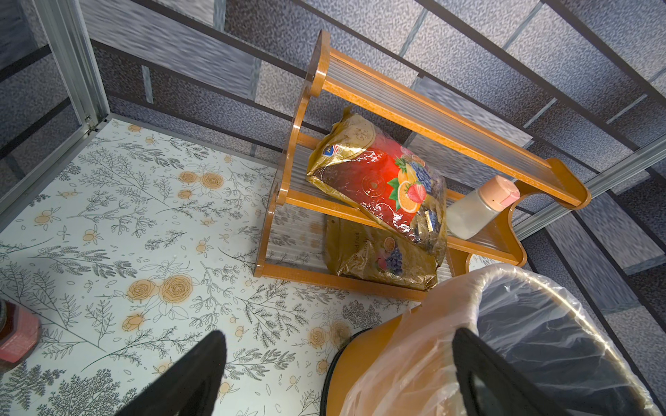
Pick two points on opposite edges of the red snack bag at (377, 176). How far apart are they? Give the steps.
Actual size: about 22.1 cm
Edges: (321, 141), (445, 218)
Size in pixels = sqrt((445 - 321)^2 + (218 - 141)^2) = 146 px
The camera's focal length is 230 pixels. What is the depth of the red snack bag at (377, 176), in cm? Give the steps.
Distance from the camera = focal length * actual size / size in pixels = 230 * 22.1 / 146 = 34.8 cm
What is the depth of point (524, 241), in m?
0.836
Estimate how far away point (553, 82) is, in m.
0.478
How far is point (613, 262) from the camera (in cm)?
61.8
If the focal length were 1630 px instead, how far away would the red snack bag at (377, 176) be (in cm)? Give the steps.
Distance from the camera = focal length * actual size / size in pixels = 1630 * 22.1 / 146 = 246.7 cm
